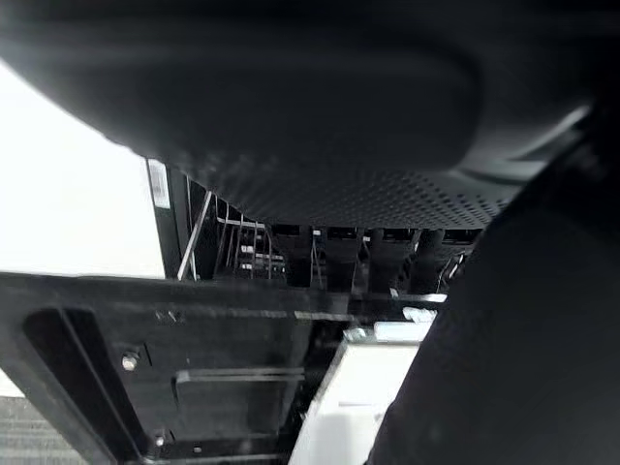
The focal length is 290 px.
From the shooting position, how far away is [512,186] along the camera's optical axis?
6.5 centimetres

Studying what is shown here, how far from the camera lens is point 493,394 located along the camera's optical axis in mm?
60

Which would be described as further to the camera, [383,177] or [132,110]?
[383,177]

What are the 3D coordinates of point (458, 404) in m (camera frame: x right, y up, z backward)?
(0.031, -0.037, -0.068)

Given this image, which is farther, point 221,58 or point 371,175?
point 371,175

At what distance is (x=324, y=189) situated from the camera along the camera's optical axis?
0.07 metres

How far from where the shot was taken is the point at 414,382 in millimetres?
83

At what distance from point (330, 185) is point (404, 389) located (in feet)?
0.21

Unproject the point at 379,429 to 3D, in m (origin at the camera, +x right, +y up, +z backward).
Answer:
(0.018, -0.061, -0.096)

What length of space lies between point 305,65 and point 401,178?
3.2 cm

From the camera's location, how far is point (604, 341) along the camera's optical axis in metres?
0.05

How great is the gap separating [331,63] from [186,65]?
23 mm

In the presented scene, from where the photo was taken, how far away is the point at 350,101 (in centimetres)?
5.0

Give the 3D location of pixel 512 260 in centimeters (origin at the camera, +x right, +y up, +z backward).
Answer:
(4.0, -0.3, -6.3)

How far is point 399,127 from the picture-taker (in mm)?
53

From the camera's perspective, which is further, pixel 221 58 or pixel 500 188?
pixel 500 188

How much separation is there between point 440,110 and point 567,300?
0.133 ft

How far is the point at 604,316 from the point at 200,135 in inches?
2.98

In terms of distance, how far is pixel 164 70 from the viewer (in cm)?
4.5

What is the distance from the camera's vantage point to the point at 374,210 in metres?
0.08
